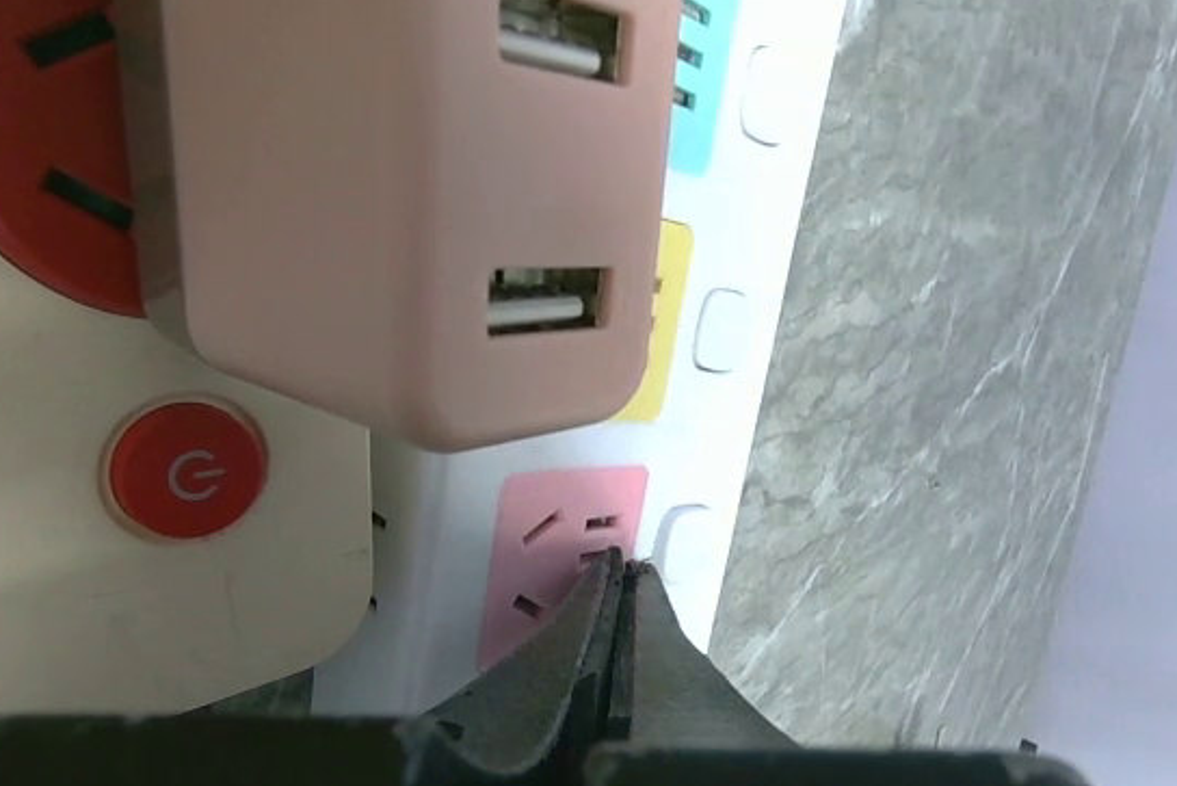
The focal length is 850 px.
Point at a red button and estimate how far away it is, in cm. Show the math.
Pixel: (187, 466)
Edges: (186, 403), (186, 538)
Size in pixels = 538 - 403 = 135 px
Actual size ≈ 1.5 cm
Depth = focal length * actual size / size in pixels = 850 * 1.5 / 135 = 9.4 cm
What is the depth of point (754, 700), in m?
0.274
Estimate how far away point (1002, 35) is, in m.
0.275
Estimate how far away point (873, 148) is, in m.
0.235
